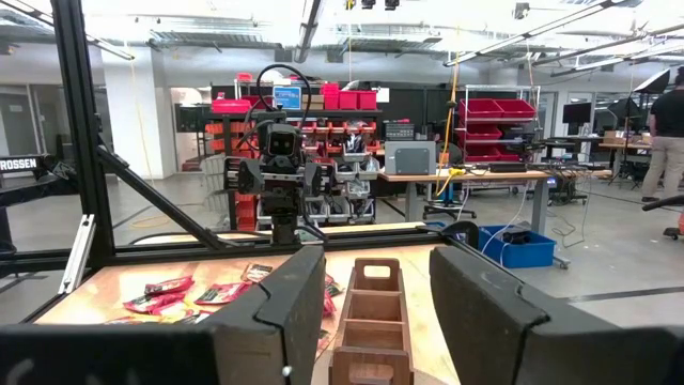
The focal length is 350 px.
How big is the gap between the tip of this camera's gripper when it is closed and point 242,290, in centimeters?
52.3

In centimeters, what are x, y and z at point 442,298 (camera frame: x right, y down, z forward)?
(2.7, 2.8, 9.2)

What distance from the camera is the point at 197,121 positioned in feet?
16.560

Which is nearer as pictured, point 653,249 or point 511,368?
point 511,368

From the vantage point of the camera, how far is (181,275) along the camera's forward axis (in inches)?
25.11

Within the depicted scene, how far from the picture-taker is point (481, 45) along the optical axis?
4.852 metres

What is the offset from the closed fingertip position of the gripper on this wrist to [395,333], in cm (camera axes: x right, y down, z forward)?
(4.7, 12.9, 26.1)

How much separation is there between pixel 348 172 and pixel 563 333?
2.200 meters

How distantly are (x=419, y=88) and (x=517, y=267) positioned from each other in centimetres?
315.9

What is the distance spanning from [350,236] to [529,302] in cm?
76.2

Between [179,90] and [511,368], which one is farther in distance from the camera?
[179,90]

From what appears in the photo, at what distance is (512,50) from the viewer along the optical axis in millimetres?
5032

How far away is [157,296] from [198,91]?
5126 mm

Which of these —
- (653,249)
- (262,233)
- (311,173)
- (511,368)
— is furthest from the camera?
(653,249)

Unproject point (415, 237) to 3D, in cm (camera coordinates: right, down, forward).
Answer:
(17.0, 9.9, 80.6)

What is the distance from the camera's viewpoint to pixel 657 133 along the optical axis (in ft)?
12.472

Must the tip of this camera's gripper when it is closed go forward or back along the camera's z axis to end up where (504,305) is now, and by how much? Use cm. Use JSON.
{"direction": "back", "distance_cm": 4.4}

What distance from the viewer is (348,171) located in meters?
2.281

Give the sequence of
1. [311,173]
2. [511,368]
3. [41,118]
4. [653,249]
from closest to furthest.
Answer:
[511,368]
[311,173]
[653,249]
[41,118]

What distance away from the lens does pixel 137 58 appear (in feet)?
15.169

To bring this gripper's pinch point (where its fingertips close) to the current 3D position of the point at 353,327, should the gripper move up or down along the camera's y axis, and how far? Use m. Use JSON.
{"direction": "down", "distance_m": 0.125}

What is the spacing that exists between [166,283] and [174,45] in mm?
5226

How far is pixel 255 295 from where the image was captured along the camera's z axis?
0.067 meters

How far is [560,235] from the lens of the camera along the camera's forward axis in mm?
3516

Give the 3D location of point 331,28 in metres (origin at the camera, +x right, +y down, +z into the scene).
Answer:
(-0.140, -2.226, 4.596)

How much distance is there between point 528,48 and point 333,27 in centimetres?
281.7

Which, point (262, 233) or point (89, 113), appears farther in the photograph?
point (262, 233)
